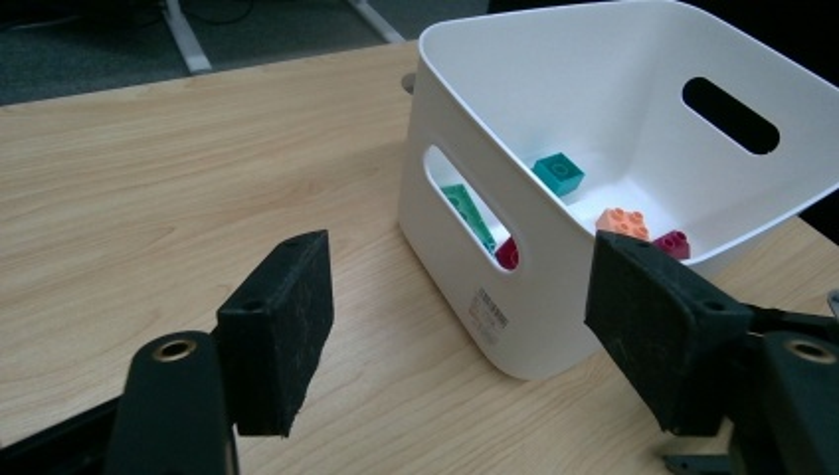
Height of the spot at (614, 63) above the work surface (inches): 3.9
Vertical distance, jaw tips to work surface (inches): 6.6
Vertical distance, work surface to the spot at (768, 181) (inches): 3.2
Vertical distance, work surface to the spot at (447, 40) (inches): 5.4
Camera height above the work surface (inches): 10.2
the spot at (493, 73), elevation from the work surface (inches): 4.3
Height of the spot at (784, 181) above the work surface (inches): 3.5
